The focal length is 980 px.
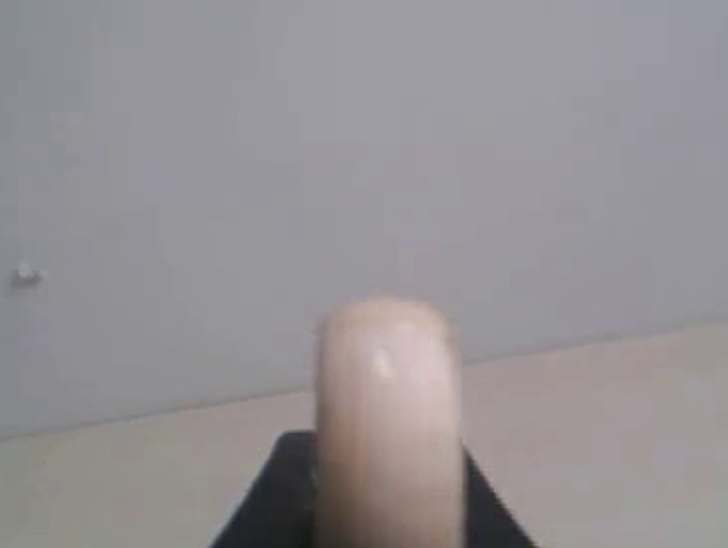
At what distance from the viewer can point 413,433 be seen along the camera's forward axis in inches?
3.16

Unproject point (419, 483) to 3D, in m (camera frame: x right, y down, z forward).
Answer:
(0.004, 0.017, 0.080)

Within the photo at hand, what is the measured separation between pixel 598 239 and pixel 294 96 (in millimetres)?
202

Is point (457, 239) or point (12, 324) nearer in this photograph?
point (457, 239)

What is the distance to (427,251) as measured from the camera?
2.005 ft

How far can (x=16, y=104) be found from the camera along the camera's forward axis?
24.15 inches

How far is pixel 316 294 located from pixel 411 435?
22.09 inches

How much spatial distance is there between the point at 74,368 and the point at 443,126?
12.86 inches

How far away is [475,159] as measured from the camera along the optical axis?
0.578 metres

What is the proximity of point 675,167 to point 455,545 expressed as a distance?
0.521 m

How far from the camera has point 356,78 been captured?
0.567 m

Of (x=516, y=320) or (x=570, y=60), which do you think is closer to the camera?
(x=570, y=60)

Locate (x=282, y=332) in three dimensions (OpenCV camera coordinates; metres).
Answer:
(-0.055, 0.039, 0.658)

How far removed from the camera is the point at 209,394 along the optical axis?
0.694 metres

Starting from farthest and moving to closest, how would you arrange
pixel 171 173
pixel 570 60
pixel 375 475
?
pixel 171 173
pixel 570 60
pixel 375 475

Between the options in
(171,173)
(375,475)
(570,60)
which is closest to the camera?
(375,475)

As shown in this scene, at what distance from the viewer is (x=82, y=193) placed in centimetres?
63.6

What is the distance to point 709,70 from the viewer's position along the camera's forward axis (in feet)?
1.762

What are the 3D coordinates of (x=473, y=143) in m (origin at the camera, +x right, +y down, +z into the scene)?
(0.064, -0.077, 0.574)

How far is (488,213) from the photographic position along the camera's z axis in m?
0.592

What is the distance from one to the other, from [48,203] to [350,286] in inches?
8.13

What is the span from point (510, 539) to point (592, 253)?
1.709 ft

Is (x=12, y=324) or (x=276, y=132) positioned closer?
(x=276, y=132)
